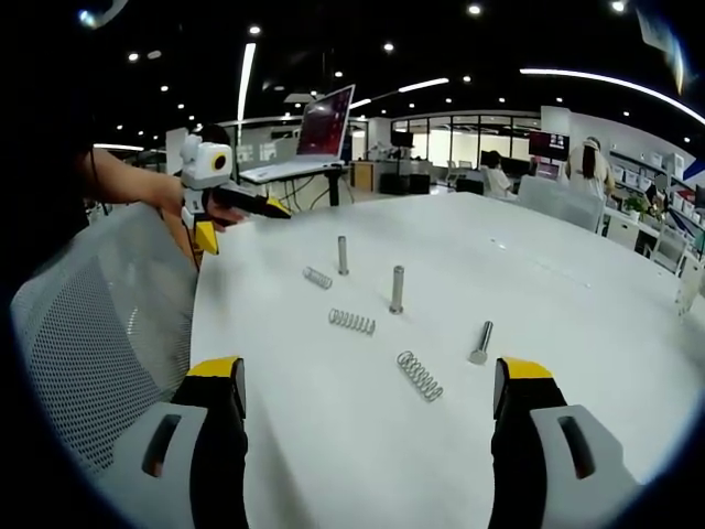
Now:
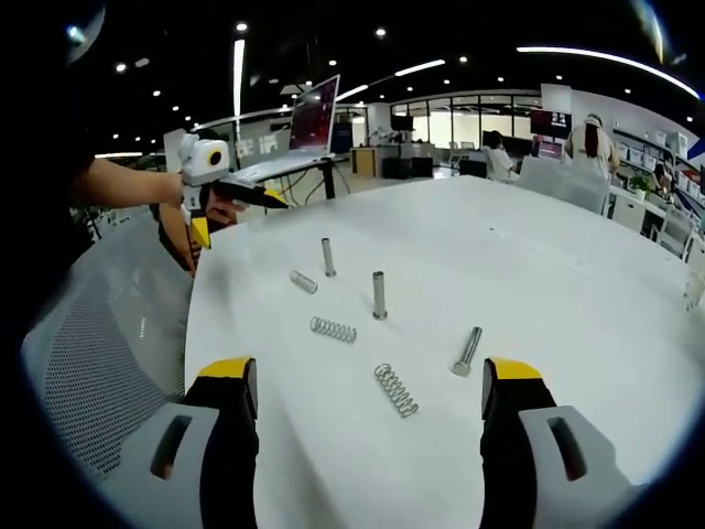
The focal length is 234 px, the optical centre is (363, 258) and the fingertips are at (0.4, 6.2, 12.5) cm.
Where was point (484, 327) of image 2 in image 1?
[493, 322]
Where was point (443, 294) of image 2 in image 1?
[453, 294]
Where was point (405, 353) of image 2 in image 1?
[424, 342]
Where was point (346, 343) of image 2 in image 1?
[365, 334]
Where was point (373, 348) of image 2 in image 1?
[392, 339]
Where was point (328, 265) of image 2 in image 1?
[342, 263]
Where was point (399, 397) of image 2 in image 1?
[423, 382]
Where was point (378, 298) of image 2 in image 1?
[396, 292]
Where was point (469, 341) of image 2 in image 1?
[483, 332]
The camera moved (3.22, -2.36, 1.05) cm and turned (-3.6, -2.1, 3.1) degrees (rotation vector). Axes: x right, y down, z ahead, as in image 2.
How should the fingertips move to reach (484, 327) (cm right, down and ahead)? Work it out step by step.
In image 1: (493, 322)
Lens distortion: large, but it has little effect on this depth
Without the rotation = (493, 322) rotated by (3.6, 2.1, -3.1) degrees = (505, 300)
Shift in y = 300 − 327 = -27 px
Pixels from centre = 300 − 258 = 42 px
Depth = (focal length × move down − pixels from centre × move ahead) / shift = (234 × (-2.36) − 42 × 1.05) / (-27) = (-552.24 − 44.1) / (-27) = -596.34 / (-27) = 22.1 cm
Right of the camera ≈ 13.1 cm
Down from the camera ≈ 7.5 cm
Offset = (right, down, depth) − fingertips = (13.1, 7.5, 22.1) − (0.4, 6.2, 12.5) = (12.7, 1.3, 9.6) cm
Between the fingers? no
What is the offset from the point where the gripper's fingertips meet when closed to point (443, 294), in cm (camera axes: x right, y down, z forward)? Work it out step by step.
In image 1: (453, 294)
Lens distortion: too large to triangulate
Estimated depth ≈ 28.4 cm
Right of the camera ≈ 10.3 cm
Down from the camera ≈ 4.6 cm
Offset = (right, down, depth) − fingertips = (10.3, 4.6, 28.4) − (0.4, 6.2, 12.5) = (9.9, -1.6, 15.9) cm
Between the fingers? no
